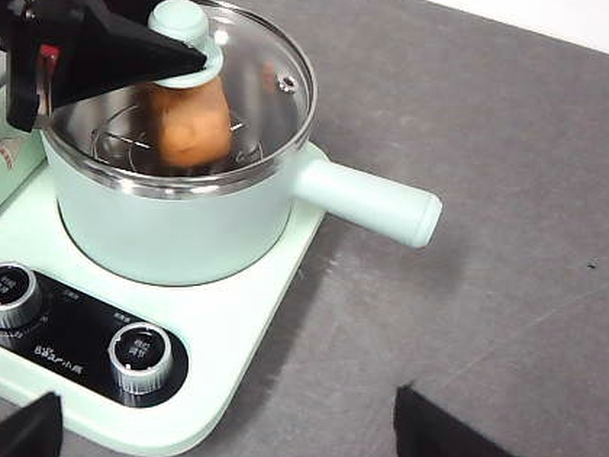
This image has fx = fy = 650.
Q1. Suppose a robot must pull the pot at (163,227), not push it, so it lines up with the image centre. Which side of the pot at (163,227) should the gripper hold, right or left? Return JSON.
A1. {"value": "right"}

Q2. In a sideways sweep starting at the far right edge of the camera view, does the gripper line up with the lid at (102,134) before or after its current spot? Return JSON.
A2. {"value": "after"}

